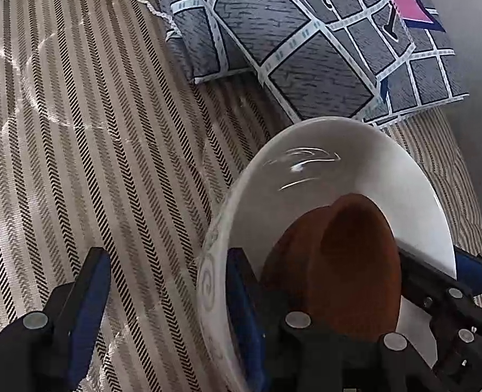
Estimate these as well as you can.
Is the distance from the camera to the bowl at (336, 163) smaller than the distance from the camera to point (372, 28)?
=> yes
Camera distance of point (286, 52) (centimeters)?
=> 13.6 cm
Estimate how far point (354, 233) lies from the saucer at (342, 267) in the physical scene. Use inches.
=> 0.5 in
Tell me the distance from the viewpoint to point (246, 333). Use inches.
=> 3.3 in
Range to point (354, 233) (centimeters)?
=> 12.5 cm
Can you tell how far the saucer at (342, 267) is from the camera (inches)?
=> 4.8 in
